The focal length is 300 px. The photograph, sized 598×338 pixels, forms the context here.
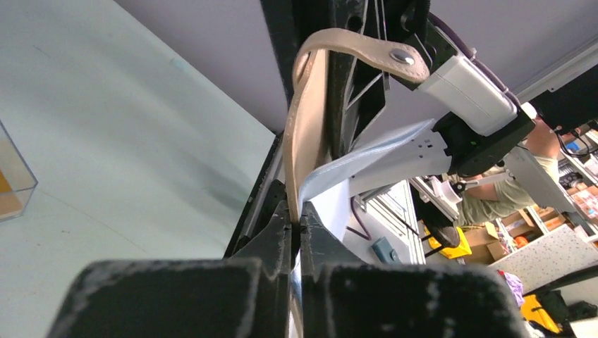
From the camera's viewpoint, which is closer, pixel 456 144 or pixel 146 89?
pixel 456 144

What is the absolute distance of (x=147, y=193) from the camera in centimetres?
43.4

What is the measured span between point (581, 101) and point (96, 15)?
1.08 m

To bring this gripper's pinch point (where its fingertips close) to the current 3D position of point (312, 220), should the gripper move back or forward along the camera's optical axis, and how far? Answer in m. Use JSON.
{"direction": "back", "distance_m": 0.036}

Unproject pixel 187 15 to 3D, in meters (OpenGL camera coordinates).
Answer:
(-0.251, 0.341, -0.667)

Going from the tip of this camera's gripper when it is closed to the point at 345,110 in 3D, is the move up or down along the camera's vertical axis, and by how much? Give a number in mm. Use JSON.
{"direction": "up", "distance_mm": 52}

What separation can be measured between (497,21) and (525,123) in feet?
1.07

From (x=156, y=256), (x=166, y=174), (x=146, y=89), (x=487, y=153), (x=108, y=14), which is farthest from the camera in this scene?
(x=108, y=14)

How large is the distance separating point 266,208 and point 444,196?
41.52 inches

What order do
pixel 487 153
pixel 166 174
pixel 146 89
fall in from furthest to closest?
pixel 146 89 > pixel 166 174 > pixel 487 153

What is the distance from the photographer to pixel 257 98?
2.508 ft

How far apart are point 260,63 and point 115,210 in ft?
1.53

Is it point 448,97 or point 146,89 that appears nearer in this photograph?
point 448,97

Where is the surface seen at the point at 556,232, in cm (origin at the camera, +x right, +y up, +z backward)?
(254.5, -62.5, -299.9)

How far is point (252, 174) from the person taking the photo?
2.008 ft

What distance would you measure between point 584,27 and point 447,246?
4.253ft

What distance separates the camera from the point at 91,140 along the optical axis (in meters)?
0.42

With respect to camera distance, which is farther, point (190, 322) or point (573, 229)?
point (573, 229)

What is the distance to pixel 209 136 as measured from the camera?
58.9 centimetres

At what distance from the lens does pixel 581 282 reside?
10.208ft

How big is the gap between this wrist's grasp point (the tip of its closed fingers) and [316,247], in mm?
62

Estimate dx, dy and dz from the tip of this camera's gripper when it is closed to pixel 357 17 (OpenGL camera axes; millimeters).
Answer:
(33, 104, -20)

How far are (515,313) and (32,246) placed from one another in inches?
16.41

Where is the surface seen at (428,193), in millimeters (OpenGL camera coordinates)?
(555, -107, -1322)

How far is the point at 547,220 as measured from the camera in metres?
3.39

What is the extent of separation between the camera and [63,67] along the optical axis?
453 mm

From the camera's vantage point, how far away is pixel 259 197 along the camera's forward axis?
586mm
